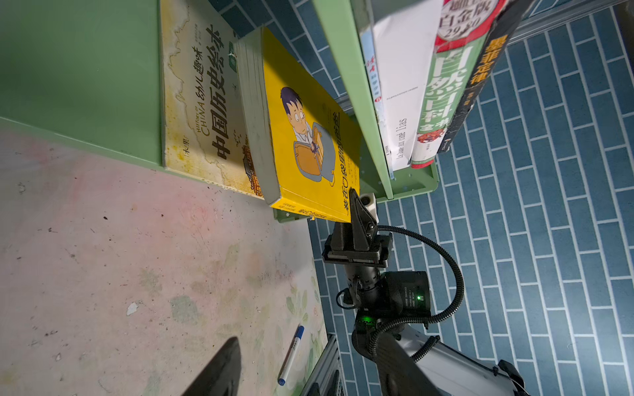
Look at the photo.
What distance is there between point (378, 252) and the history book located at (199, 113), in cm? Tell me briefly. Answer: Best guess: 24.9 cm.
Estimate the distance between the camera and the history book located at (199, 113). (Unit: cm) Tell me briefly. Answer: Approximately 20.4 cm.
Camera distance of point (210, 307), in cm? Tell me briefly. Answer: 33.6 cm, roughly.
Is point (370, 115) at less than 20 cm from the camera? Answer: Yes.
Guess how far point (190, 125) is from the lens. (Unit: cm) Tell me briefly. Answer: Estimated at 19.1 cm.
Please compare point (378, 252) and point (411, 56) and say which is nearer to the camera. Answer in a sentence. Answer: The nearer one is point (411, 56).
